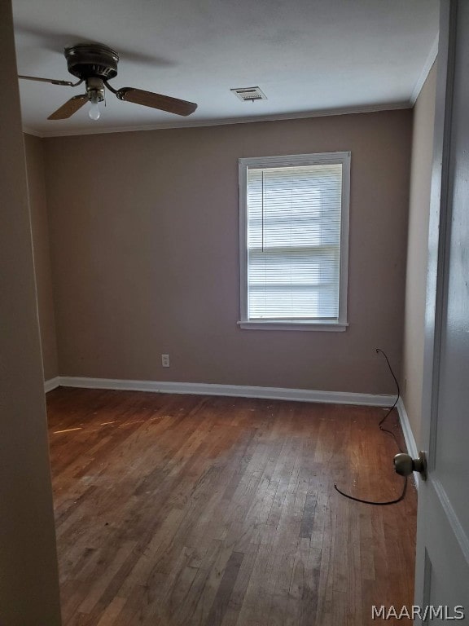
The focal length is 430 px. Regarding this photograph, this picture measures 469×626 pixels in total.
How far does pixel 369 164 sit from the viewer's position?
144 inches

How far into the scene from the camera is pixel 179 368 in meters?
4.35

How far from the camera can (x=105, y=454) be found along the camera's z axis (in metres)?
3.09

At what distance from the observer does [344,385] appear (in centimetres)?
398

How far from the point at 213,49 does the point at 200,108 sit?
3.68 feet

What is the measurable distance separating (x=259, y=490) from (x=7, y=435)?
5.98 ft

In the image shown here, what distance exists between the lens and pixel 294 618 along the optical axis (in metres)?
1.69

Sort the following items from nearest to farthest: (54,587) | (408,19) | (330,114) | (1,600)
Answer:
(1,600) → (54,587) → (408,19) → (330,114)

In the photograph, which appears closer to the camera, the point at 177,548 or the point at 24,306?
the point at 24,306

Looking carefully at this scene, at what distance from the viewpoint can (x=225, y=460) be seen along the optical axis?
2.97 metres

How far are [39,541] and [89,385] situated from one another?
349 centimetres

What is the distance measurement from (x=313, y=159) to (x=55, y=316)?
3.08 meters

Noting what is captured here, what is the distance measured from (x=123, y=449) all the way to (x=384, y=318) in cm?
245

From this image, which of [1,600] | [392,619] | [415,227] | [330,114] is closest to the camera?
[1,600]

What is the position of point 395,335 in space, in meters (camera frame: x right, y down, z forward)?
(1.43, 0.20, 3.80)

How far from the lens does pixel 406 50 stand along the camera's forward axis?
96.9 inches

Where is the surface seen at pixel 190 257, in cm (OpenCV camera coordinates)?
(-43, -53, 415)

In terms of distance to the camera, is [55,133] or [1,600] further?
[55,133]

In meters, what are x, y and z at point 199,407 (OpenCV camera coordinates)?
(-0.32, 0.88, 3.98)

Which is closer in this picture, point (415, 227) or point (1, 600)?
point (1, 600)

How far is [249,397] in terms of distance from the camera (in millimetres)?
4188

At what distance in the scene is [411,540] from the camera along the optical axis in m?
2.13

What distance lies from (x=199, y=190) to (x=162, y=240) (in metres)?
0.61
